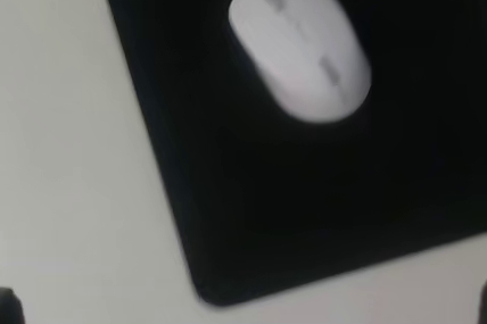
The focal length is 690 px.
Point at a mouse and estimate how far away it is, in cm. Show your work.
Position in the image: (290, 24)
Edge pixels: (257, 71), (347, 16)
Size in the image = √((347 - 257)² + (71 - 16)²) = 105 px
Physical size ≈ 6.4 cm
Depth = focal length × physical size / size in the image = 690 × 6.4 / 105 = 42.1 cm
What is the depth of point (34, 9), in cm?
43.8
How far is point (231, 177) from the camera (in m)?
0.427
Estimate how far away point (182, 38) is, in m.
0.434
